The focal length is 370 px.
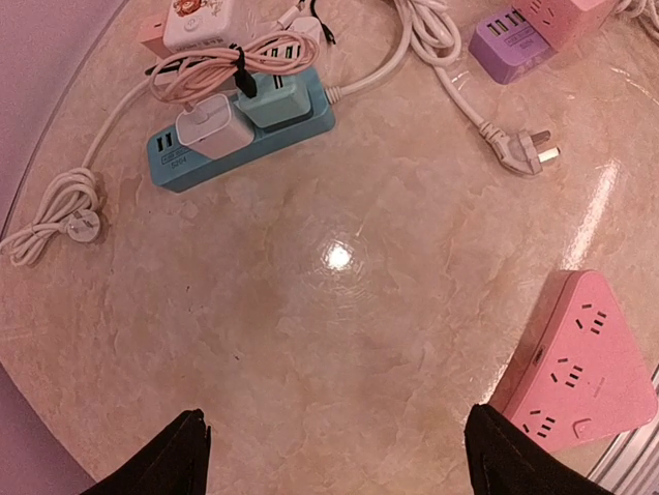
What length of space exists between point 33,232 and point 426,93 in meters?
0.421

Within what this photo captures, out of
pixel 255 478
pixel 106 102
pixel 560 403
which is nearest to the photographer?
pixel 560 403

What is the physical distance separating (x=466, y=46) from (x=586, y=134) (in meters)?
0.128

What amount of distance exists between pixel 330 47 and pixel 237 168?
5.32 inches

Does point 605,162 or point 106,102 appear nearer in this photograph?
point 605,162

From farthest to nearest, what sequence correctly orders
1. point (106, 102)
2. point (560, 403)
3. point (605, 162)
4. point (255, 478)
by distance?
point (106, 102), point (255, 478), point (605, 162), point (560, 403)

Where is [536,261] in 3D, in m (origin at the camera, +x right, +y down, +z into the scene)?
(0.159, 0.011, 0.250)

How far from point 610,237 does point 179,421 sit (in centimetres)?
31.6

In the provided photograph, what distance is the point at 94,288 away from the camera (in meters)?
0.322

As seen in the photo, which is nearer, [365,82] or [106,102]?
[365,82]

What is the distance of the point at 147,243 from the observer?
311mm

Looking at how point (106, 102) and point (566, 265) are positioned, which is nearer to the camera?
point (566, 265)

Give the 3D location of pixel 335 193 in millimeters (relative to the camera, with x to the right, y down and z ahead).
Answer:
(5, -42, 282)

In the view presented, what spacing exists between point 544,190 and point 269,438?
0.998 ft

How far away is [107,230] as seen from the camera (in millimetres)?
322

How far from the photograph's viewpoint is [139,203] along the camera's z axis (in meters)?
0.315

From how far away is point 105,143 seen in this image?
0.331 metres

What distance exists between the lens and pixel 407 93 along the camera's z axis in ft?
0.905

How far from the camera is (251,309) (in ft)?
0.946

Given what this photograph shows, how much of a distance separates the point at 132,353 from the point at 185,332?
70 millimetres

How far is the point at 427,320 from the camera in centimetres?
26.3

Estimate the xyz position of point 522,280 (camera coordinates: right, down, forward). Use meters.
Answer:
(0.147, 0.025, 0.251)

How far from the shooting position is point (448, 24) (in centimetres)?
24.9
